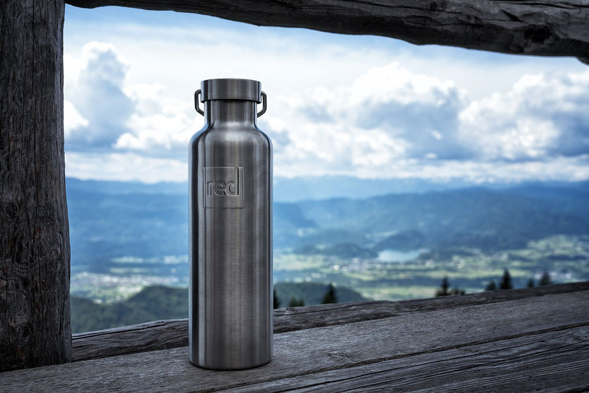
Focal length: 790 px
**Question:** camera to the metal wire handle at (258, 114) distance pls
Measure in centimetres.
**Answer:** Approximately 75.2 centimetres.

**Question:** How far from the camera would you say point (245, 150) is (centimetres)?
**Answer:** Approximately 70.4 centimetres.

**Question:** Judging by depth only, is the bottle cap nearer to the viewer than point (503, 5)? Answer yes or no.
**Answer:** yes

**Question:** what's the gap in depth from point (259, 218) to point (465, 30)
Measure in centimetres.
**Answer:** Around 29.7 centimetres, I think.

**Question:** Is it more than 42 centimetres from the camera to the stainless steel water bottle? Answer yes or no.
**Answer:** yes

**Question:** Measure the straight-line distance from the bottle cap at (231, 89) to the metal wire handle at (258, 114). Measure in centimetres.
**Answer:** Estimated: 4.7 centimetres.

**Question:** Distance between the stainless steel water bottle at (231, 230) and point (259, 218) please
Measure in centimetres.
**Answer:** Best guess: 2.9 centimetres.

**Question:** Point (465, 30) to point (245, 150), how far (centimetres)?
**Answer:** It's about 44.5 centimetres.

